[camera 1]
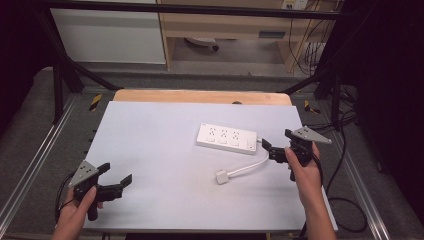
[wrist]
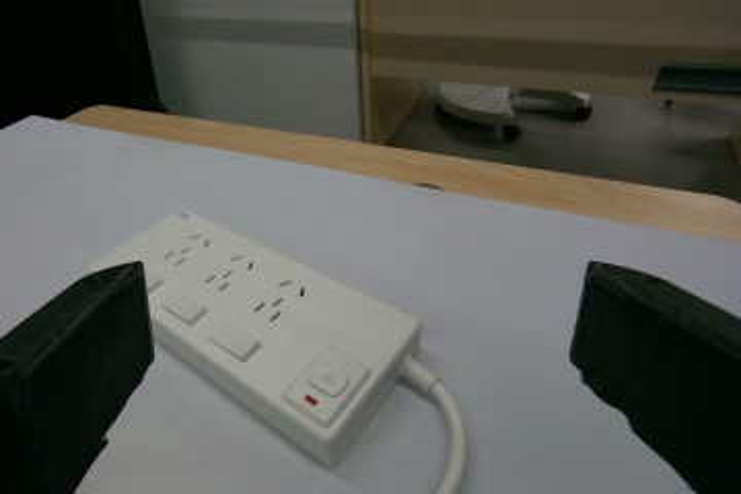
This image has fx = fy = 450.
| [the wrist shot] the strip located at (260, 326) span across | 0.087 m. |
